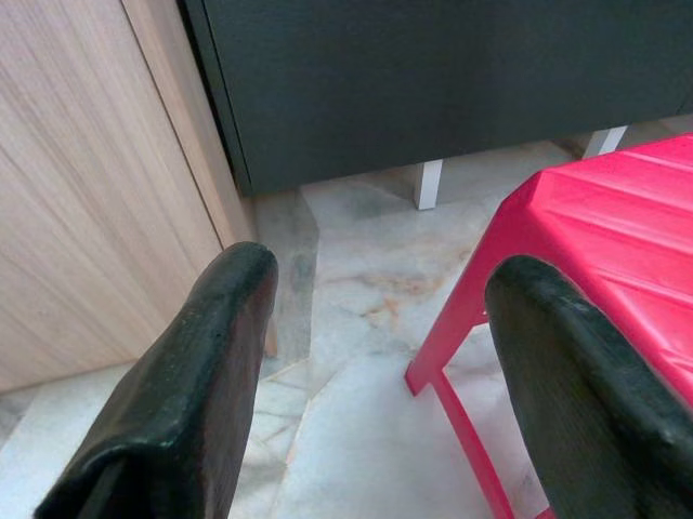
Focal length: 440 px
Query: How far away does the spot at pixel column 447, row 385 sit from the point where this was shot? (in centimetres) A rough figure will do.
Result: It's 60 centimetres away.
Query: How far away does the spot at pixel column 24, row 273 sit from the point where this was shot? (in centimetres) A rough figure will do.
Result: It's 47 centimetres away.
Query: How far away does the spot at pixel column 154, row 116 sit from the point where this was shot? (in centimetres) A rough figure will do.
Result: It's 37 centimetres away.
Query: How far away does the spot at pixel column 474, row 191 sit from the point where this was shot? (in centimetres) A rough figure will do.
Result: It's 101 centimetres away.
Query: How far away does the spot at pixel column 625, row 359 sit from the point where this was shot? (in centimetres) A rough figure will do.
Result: It's 6 centimetres away.
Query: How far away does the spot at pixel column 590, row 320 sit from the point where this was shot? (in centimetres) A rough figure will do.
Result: It's 7 centimetres away.
